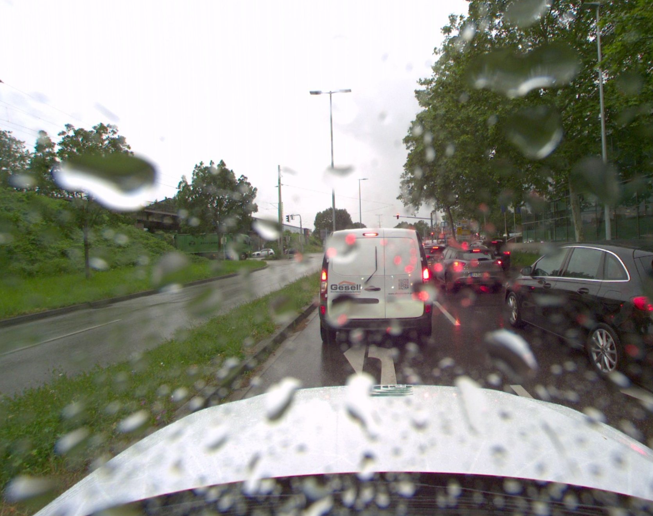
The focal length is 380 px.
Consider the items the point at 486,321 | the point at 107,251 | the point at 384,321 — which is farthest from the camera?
the point at 107,251

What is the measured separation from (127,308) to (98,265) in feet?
34.0

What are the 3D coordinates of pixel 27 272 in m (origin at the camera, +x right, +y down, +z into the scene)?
(-13.52, 0.61, 19.58)

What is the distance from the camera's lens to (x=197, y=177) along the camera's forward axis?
32.7 meters

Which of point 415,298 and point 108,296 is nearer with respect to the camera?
point 415,298

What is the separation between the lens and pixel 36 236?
2424 centimetres

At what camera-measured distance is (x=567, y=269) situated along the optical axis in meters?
4.87

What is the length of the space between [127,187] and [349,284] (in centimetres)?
1643

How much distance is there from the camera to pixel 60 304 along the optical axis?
511 inches

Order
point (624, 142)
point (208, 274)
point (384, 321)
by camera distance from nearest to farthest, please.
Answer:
point (384, 321)
point (624, 142)
point (208, 274)

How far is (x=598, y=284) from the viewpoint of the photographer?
3.95 metres

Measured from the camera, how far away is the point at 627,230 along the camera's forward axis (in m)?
38.7

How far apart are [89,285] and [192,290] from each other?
4512mm

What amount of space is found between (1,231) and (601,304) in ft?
94.8

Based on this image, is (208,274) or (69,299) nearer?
(69,299)

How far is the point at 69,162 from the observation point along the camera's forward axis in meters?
20.0

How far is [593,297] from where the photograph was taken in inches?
154

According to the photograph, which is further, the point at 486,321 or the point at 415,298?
the point at 486,321

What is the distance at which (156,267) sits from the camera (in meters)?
27.3

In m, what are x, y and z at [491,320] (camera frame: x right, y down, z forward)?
(4.92, 1.82, 10.69)

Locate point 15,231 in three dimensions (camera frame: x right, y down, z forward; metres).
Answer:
(-17.63, -1.59, 24.60)

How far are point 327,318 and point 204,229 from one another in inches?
1182

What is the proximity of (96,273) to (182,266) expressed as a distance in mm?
7073
